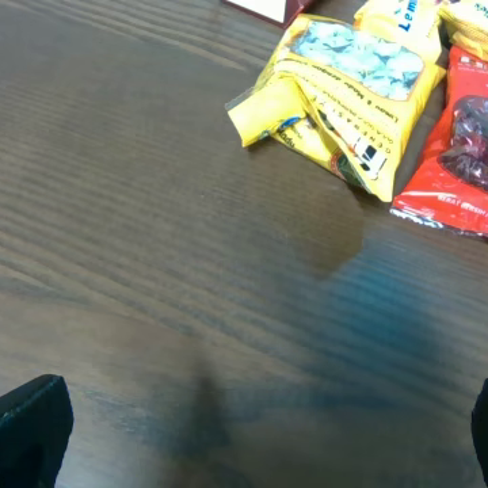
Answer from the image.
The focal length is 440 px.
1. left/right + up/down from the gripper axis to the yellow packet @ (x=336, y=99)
0.035 m to the right, 0.040 m up
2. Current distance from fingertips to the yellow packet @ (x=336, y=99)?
0.170 m
